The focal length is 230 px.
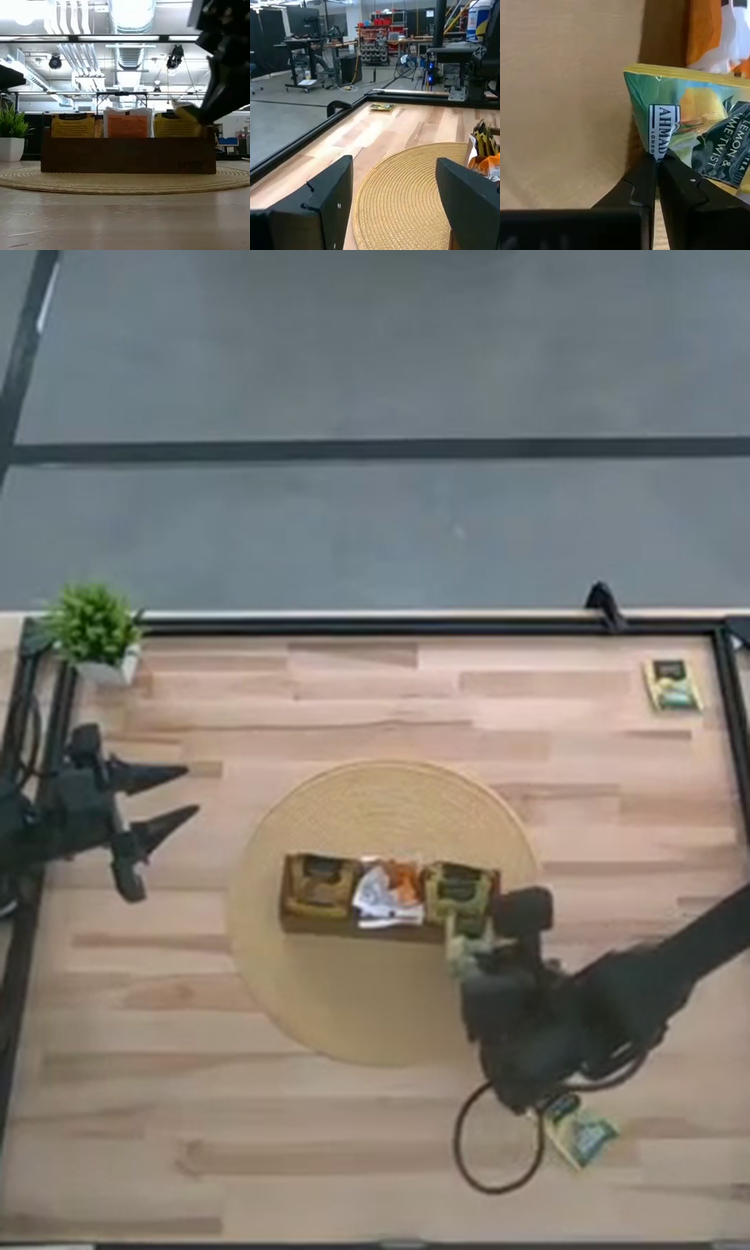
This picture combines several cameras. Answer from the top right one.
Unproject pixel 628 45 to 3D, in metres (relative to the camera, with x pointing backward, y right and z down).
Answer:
(-0.184, 0.003, -0.064)

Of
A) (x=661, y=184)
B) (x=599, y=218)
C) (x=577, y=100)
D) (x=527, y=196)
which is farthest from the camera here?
(x=577, y=100)

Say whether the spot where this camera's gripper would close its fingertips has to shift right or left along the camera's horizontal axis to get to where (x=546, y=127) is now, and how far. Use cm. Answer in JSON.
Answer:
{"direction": "left", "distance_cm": 6.6}

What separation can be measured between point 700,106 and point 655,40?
116mm

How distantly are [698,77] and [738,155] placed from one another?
4.6 centimetres

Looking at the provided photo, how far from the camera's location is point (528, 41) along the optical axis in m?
0.14

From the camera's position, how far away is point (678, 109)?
100 millimetres

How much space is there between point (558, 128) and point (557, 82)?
30mm

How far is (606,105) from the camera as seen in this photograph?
169 mm

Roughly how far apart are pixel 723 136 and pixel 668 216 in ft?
0.17

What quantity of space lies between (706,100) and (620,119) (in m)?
0.08

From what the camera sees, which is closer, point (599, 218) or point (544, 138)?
point (599, 218)

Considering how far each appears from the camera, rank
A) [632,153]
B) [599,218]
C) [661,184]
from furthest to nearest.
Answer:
[632,153], [661,184], [599,218]

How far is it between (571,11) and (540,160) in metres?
0.10

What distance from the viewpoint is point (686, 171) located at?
79 millimetres

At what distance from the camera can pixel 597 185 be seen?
15.9cm

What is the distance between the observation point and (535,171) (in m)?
0.14

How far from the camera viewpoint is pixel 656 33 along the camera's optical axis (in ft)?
0.66

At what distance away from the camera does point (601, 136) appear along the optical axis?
0.540ft

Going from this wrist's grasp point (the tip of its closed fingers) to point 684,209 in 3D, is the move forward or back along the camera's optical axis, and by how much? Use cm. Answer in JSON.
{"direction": "back", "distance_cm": 4.3}

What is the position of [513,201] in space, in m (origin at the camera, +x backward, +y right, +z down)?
(-0.131, -0.063, 0.043)

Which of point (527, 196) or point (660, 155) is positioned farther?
point (527, 196)

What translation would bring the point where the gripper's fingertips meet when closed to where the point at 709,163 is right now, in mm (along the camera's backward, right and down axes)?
(-4, 26, 1)

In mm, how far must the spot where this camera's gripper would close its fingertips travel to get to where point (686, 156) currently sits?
13

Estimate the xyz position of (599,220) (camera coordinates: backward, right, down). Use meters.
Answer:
(-0.034, -0.004, 0.014)

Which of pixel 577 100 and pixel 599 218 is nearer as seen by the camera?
pixel 599 218

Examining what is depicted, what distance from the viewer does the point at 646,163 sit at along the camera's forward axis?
0.09 m
